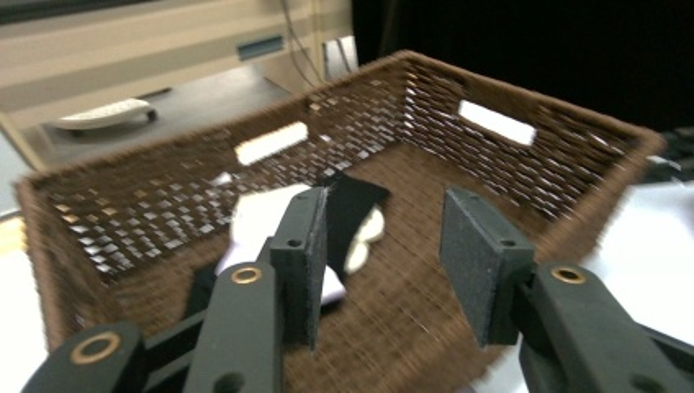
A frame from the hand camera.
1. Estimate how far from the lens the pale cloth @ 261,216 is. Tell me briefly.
Its depth is about 33.5 cm.
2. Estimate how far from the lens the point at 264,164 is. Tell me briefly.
Its depth is about 35.8 cm.
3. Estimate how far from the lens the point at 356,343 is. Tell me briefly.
Its depth is about 27.1 cm.
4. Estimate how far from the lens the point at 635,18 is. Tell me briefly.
Its depth is about 99.7 cm.
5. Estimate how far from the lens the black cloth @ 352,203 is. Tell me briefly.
Its depth is about 35.0 cm.
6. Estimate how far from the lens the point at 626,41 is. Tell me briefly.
Its depth is about 103.3 cm.
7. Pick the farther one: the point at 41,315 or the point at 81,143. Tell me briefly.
The point at 81,143, it's more distant.
